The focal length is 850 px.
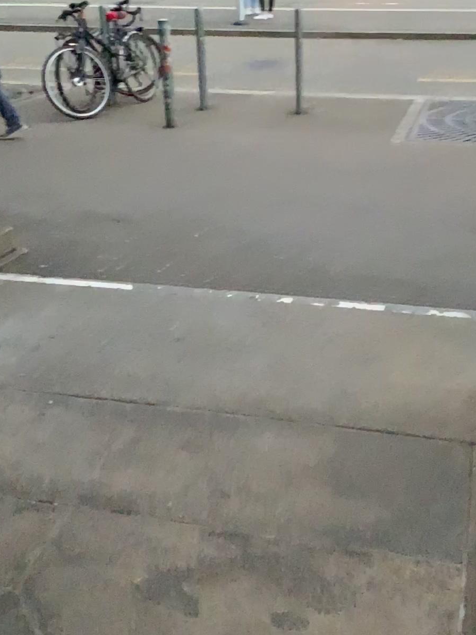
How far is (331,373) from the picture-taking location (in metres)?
2.87

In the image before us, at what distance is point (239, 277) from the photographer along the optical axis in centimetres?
410

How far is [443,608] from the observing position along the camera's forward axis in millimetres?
1864

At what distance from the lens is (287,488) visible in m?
2.29

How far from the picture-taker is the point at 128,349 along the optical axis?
10.2 ft

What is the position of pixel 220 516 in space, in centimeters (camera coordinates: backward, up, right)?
(-219, -50, -4)

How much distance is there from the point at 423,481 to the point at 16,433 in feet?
3.94

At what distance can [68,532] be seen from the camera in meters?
2.15

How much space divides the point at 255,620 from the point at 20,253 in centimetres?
293

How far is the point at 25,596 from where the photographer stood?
1.96 m

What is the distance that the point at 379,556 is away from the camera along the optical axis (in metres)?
2.03

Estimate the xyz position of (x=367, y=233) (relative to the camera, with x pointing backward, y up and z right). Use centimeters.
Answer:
(-464, 46, 72)

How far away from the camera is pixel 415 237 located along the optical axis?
4557mm

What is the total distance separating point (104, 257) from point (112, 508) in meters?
2.31

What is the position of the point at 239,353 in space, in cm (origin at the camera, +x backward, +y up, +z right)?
(-304, -13, 1)
